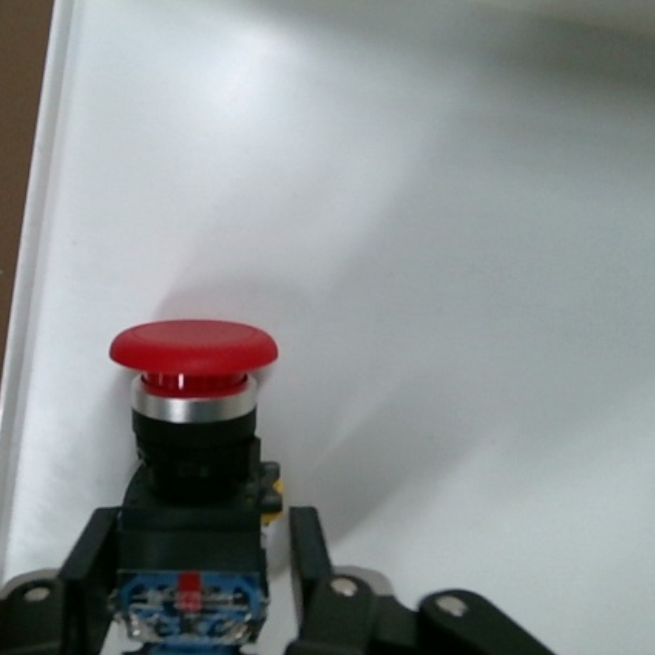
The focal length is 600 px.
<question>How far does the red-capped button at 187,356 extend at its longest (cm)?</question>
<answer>About 3.8 centimetres</answer>
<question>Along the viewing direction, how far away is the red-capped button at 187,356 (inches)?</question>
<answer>About 5.2 inches</answer>
